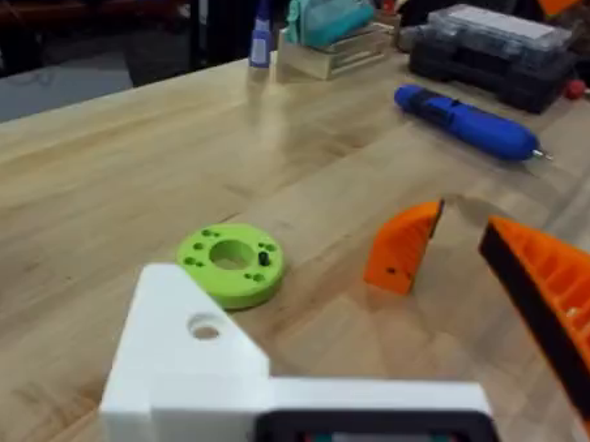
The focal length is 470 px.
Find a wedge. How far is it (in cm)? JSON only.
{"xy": [402, 245], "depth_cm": 38.0}
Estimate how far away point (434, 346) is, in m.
0.363
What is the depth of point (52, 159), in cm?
52.4
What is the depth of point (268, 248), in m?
0.410
